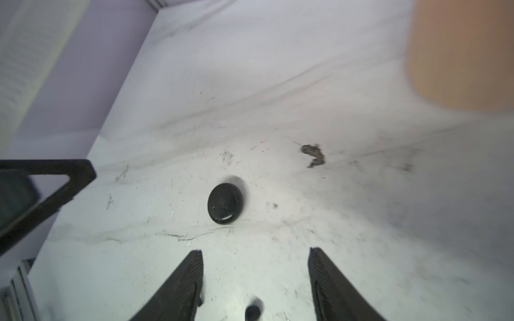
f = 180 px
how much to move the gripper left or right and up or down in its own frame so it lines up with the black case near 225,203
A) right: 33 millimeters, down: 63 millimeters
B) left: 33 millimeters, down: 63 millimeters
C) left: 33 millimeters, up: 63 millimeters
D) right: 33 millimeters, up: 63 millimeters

B

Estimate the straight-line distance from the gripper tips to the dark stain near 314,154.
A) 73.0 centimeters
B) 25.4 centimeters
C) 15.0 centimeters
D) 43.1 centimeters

C

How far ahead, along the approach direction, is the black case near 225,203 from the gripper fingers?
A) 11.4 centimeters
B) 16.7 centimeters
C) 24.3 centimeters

A

